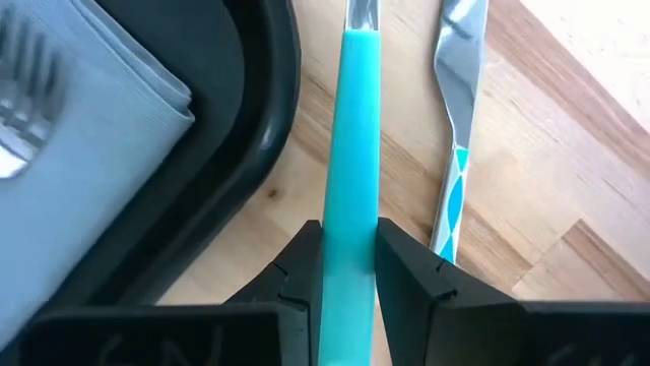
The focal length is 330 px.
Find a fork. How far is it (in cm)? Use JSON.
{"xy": [30, 65], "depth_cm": 12.0}
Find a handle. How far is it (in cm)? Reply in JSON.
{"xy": [350, 215], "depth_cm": 9.9}
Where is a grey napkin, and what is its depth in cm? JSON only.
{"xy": [125, 118], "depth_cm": 12.4}
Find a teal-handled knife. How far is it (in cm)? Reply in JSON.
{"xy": [463, 18], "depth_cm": 12.9}
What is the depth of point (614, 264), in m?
0.149
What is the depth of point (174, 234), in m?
0.125
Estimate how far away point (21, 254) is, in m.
0.132
